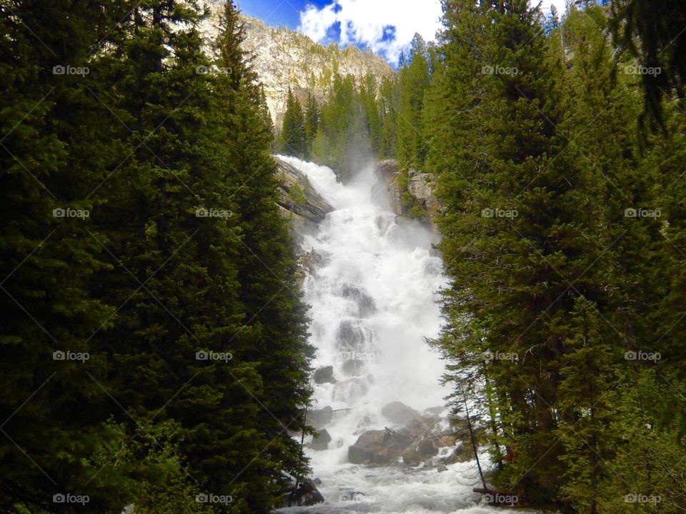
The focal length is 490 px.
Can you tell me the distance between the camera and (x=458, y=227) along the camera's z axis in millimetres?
17188

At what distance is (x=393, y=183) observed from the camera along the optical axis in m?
57.1

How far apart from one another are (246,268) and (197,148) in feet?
18.7

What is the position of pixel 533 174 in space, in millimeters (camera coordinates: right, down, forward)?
(5314, -2303, 13617)

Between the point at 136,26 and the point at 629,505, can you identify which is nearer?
the point at 629,505

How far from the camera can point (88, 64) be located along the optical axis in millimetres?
8398

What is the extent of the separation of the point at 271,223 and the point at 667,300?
15.0 meters

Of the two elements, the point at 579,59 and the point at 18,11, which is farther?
the point at 579,59

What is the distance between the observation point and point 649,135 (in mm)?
4855

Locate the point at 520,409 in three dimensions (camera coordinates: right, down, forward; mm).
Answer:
(5211, 4477, 14320)

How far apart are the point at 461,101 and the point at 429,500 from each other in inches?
619

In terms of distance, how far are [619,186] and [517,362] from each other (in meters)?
10.3

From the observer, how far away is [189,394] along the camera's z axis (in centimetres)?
1139

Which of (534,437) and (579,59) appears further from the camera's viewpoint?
(579,59)

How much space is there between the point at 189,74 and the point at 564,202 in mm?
10734

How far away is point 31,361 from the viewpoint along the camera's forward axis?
20.0ft

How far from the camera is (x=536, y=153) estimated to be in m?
14.3

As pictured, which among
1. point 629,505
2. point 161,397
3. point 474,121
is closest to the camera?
point 629,505

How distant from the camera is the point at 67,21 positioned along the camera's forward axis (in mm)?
7895

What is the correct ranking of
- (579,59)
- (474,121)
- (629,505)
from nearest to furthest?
(629,505) → (474,121) → (579,59)

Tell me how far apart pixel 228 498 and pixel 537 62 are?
47.9 ft

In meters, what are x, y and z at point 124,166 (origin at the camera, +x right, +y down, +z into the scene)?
(-4.27, -1.77, 9.55)

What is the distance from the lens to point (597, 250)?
43.2 ft
